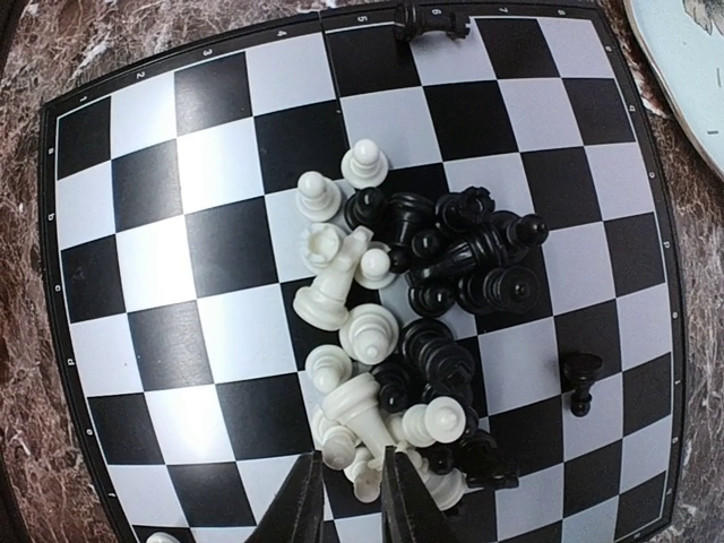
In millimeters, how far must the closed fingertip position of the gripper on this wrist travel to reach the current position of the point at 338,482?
46

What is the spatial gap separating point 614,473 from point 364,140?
173 mm

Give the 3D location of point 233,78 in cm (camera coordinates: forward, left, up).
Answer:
(13.4, 4.6, 7.6)

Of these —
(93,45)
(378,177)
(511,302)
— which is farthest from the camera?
(93,45)

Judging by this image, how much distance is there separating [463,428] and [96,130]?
176mm

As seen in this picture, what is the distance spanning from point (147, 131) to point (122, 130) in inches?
0.51

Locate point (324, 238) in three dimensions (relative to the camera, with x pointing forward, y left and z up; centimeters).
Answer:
(10.6, 0.8, 0.9)

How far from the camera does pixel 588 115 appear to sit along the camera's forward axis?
0.437 feet

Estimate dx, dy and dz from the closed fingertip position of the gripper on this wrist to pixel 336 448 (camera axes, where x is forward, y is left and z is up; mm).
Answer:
(10, 5, 1)

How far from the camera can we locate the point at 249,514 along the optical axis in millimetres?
130

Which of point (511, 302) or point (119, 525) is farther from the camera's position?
point (119, 525)

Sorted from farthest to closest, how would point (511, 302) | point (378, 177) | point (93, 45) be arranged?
1. point (93, 45)
2. point (378, 177)
3. point (511, 302)

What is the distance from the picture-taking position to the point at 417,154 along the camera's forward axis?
13.3 cm

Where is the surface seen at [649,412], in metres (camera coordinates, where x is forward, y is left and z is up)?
(0.130, -0.134, -0.063)

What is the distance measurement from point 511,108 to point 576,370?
10.2 cm

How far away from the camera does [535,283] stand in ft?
0.306

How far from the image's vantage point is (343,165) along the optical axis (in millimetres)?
128

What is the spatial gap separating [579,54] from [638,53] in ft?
0.211

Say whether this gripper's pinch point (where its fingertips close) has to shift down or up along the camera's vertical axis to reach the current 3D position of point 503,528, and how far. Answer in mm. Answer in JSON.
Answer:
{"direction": "down", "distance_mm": 56}

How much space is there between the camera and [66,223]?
133 millimetres

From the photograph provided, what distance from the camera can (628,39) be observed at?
15.1 centimetres

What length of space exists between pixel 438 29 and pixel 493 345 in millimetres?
121

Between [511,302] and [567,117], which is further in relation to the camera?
[567,117]

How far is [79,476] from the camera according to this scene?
0.147 m

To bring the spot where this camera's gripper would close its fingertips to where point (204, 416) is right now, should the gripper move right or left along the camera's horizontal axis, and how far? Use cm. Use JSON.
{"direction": "left", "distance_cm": 5.5}

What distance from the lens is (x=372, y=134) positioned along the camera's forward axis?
0.133 m

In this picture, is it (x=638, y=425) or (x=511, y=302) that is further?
(x=638, y=425)
